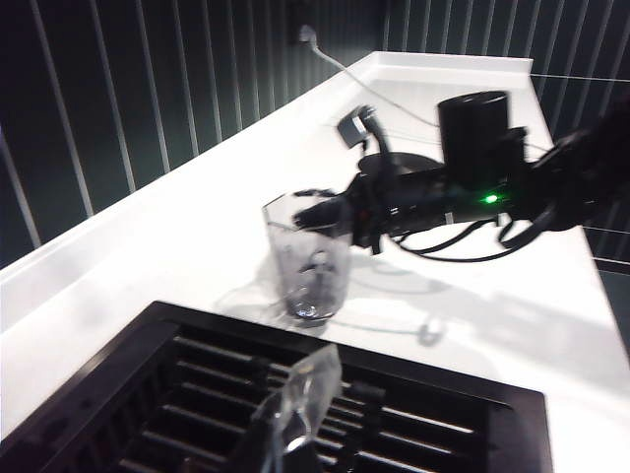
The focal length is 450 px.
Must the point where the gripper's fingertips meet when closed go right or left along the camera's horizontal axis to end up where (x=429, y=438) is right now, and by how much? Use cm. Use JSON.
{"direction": "right", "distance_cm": 10.4}

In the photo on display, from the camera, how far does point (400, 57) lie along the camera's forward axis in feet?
5.974

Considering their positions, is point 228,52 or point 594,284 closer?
point 594,284

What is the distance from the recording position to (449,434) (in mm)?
392

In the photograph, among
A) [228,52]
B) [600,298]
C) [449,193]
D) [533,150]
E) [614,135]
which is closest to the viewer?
[614,135]

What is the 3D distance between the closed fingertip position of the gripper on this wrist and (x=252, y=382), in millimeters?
368

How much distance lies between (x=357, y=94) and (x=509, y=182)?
1.134 meters

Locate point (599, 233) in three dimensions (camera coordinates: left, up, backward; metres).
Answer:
(-1.154, 0.019, -1.876)

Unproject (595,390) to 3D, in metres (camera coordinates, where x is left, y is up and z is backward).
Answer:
(-0.243, -0.137, -0.401)

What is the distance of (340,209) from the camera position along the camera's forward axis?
41.2cm

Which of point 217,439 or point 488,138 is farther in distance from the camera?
point 217,439

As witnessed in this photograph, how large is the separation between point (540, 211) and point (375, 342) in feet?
0.646

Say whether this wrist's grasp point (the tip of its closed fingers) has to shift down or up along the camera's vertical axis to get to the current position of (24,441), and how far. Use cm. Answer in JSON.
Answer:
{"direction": "down", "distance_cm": 11.7}

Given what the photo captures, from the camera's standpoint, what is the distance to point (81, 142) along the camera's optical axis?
518 mm

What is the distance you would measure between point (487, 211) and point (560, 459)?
0.208m

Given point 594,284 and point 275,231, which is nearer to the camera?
point 275,231

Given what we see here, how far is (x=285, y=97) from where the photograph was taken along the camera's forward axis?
1053 mm

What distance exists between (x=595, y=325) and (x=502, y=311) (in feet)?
0.303

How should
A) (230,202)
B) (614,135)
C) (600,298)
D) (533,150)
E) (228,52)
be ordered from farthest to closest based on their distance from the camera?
(533,150), (228,52), (230,202), (600,298), (614,135)

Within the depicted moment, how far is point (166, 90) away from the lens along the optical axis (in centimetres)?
64.6

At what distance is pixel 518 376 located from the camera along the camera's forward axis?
0.414 meters

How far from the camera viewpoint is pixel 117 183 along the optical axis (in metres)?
0.583

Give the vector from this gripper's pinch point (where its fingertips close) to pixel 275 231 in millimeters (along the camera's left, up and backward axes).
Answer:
(34, 44, -302)

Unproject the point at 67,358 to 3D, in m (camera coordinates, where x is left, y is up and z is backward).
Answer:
(0.242, -0.114, -0.425)

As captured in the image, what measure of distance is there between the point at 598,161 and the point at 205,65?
1.948 ft

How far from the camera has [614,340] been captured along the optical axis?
1.492 feet

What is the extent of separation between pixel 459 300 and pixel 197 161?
0.469m
